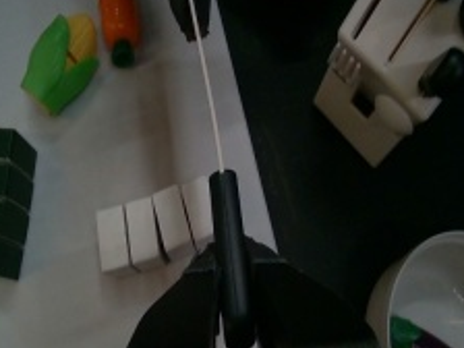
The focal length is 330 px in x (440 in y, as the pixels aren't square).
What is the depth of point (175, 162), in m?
0.297
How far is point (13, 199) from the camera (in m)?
0.265
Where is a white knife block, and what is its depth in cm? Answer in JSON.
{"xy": [413, 46], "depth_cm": 19.4}
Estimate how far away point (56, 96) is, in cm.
28.8
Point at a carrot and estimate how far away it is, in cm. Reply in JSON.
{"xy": [119, 5], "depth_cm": 29.9}
